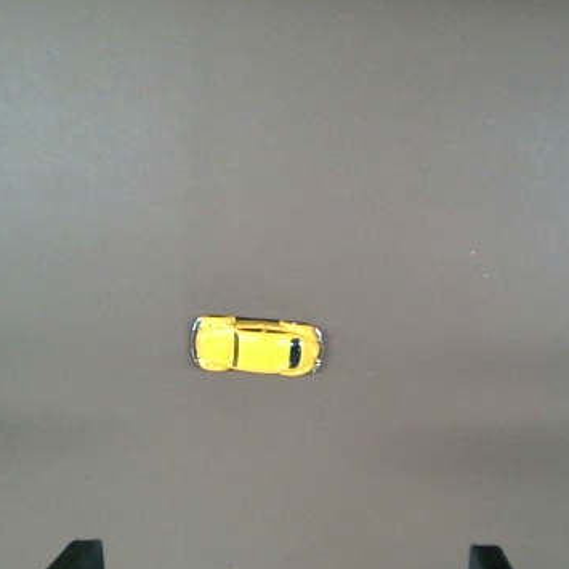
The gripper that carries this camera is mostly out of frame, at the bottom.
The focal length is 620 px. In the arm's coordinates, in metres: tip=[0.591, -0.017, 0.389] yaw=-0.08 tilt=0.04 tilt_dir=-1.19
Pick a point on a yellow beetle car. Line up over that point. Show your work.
Yellow beetle car: pixel (281, 347)
Spot straight below the gripper: (307, 337)
Offset right in the image ≈ -0.022 m
Offset up in the image ≈ -0.006 m
Image right, in the arm's axes = (cos(yaw), sin(yaw)) = (cos(-0.08), sin(-0.08)) = (0.997, -0.080)
Image up, in the arm's axes = (-sin(yaw), cos(yaw)) = (0.080, 0.997)
Move = offset right · image right + offset up · image up = -0.022 · (0.997, -0.080) + (-0.006) · (0.080, 0.997) = (-0.022, -0.004) m
Target = tip + move = (0.591, -0.017) + (-0.022, -0.004) = (0.569, -0.021) m
Length of the move = √((-0.022)² + (-0.004)²) = 0.022 m
Lined up before moving (within 0.02 m)? 0.022 ≥ 0.02, so no
